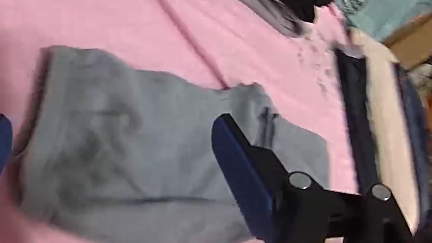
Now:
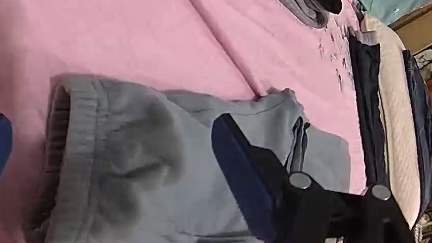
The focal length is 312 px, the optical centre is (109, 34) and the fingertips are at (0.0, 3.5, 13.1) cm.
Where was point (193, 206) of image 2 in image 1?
[156, 163]
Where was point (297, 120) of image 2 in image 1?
[263, 109]
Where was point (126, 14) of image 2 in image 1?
[104, 10]
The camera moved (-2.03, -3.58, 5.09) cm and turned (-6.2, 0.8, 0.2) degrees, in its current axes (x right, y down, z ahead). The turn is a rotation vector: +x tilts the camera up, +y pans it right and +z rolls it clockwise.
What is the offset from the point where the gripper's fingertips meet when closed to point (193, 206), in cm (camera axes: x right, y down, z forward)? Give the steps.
Same point in image 1: (156, 163)
Lens distortion: too large to triangulate
Estimated depth: about 16.6 cm
Right of the camera: about 5.2 cm
Down from the camera: about 10.6 cm
Offset = (right, down, depth) - fingertips = (5.2, 10.6, 16.6) - (0.0, 3.5, 13.1) = (5.2, 7.1, 3.5) cm
Is that point where the fingertips would close? no
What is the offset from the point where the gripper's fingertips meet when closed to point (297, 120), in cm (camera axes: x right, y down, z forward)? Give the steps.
Same point in image 1: (263, 109)
Lens distortion: too large to triangulate
Estimated depth: about 26.7 cm
Right of the camera: about 19.2 cm
Down from the camera: about 8.8 cm
Offset = (right, down, depth) - fingertips = (19.2, 8.8, 26.7) - (0.0, 3.5, 13.1) = (19.2, 5.3, 13.6) cm
Is that point where the fingertips would close? no
